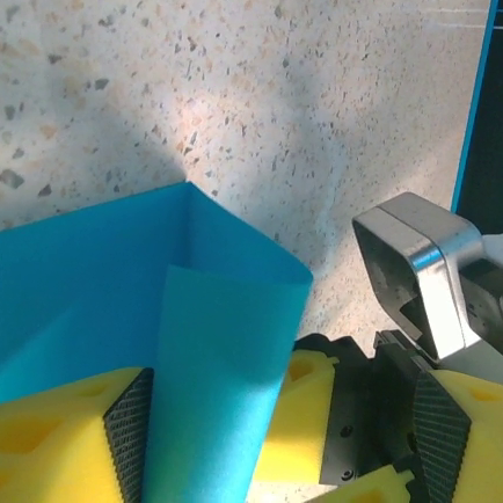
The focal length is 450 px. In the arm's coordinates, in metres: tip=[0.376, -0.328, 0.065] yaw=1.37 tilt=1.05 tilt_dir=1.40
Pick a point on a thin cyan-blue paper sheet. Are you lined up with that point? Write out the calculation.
Thin cyan-blue paper sheet: pixel (155, 279)
Spot straight below the gripper: (111, 311)
Error right in the image ~ 0.016 m
Error up in the image ~ 0.001 m
Image right, in the arm's axes = (cos(yaw), sin(yaw)) = (cos(1.37), sin(1.37)) = (0.199, 0.980)
Image up, in the arm's axes = (-sin(yaw), cos(yaw)) = (-0.980, 0.199)
Move = error right * image right + error up * image up = 0.016 * (0.199, 0.980) + 0.001 * (-0.980, 0.199) = (0.002, 0.016) m
Goal = tip + move = (0.376, -0.328) + (0.002, 0.016) = (0.378, -0.312) m
Distance to move = sqrt(0.002**2 + 0.016**2) = 0.016 m
Lined up (within 0.02 m)? 0.016 < 0.02, so yes
